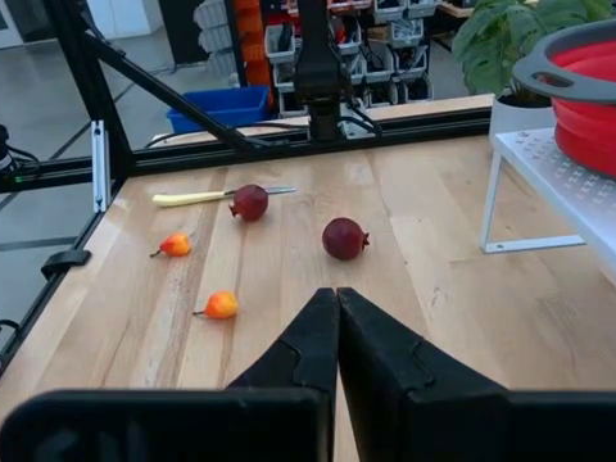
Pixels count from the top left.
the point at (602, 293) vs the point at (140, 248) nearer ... the point at (602, 293)
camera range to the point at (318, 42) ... 60.7 cm
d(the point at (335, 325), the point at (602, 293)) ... 43.0 cm
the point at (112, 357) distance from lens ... 39.7 cm
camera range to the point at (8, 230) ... 215.5 cm
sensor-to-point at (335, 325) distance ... 8.2 cm
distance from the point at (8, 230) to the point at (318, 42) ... 227.0 cm
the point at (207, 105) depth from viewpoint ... 234.2 cm
